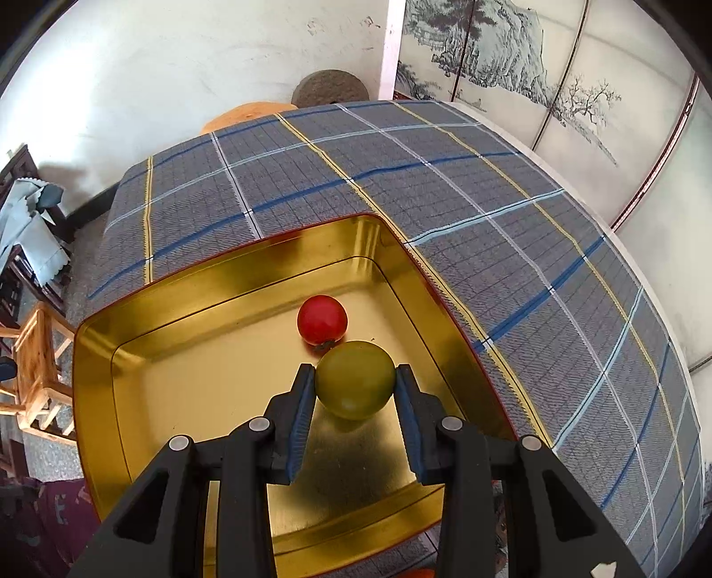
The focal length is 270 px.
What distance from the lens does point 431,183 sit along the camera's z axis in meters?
0.275

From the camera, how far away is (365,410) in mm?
112

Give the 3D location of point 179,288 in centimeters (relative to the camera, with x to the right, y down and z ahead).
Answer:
(-11.3, -0.9, 15.1)

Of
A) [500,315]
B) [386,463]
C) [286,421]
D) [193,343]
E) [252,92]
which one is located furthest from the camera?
[252,92]

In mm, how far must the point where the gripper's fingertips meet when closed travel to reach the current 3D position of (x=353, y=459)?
58

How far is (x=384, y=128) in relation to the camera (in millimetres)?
343

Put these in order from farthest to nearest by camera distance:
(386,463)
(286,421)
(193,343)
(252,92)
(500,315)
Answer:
(252,92), (500,315), (193,343), (386,463), (286,421)

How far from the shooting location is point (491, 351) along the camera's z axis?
18.1cm

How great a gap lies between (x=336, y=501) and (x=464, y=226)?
0.826 feet

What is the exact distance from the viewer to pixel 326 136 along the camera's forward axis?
0.318m

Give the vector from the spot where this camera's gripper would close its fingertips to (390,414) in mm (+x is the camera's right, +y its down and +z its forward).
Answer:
(21, 32, 28)

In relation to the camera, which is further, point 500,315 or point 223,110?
point 223,110

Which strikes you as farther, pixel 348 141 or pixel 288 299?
pixel 348 141

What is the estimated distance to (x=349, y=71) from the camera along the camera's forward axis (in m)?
1.171

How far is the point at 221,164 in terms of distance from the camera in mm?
280

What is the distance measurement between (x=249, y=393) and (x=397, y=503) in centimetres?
11.3

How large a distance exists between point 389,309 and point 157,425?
187 mm

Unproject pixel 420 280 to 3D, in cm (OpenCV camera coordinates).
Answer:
(3.7, -1.2, 15.2)

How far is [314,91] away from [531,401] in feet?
5.285

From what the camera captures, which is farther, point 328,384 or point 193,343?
point 193,343

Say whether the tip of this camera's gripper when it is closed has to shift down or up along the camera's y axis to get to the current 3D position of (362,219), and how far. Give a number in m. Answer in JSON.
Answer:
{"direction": "up", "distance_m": 0.090}

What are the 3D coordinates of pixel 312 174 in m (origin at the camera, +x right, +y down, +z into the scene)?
(-0.045, -0.137, 0.269)

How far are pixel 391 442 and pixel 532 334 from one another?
0.143 meters

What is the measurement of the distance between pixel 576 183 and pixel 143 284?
3.426 feet

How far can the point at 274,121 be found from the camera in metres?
0.344

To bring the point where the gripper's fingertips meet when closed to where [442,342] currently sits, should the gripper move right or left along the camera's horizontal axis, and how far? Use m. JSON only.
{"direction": "right", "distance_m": 0.050}

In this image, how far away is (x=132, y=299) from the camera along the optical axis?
13.3 centimetres
